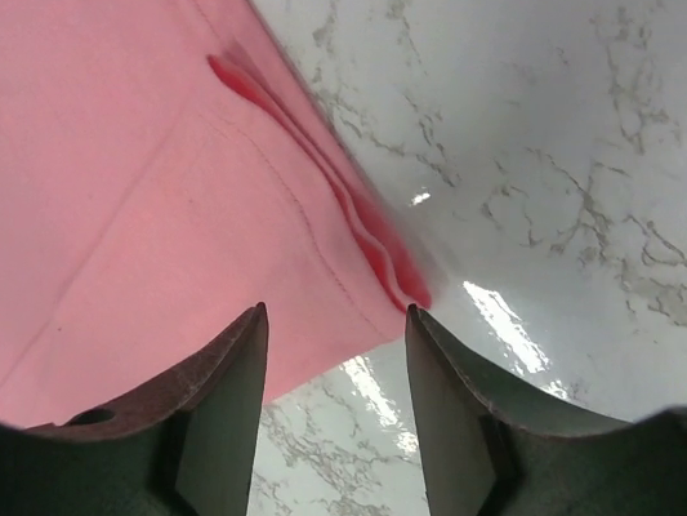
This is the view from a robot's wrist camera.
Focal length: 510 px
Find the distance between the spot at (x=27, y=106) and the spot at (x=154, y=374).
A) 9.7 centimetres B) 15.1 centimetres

B)

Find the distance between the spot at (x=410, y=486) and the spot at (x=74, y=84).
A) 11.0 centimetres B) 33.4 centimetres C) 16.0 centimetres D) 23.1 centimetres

D)

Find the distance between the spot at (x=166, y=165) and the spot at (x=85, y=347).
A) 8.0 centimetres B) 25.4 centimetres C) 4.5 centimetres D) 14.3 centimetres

D)

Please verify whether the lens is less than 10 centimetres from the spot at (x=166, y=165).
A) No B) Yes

A)

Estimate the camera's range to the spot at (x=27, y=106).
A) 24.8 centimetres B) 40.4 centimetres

A)

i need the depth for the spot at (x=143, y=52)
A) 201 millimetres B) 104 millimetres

A)

